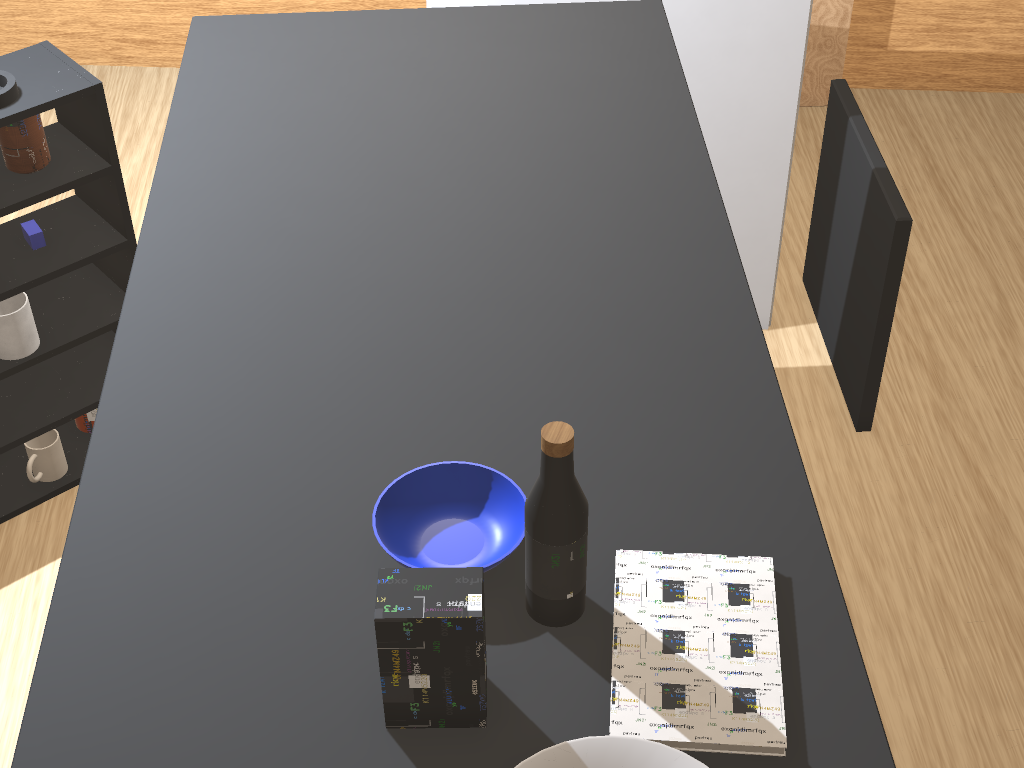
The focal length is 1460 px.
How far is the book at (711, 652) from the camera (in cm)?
138.1
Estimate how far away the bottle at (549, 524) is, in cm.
136.6
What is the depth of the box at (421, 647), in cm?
127.1
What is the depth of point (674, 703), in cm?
134.8
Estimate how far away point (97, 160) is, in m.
2.584
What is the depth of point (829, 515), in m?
2.800
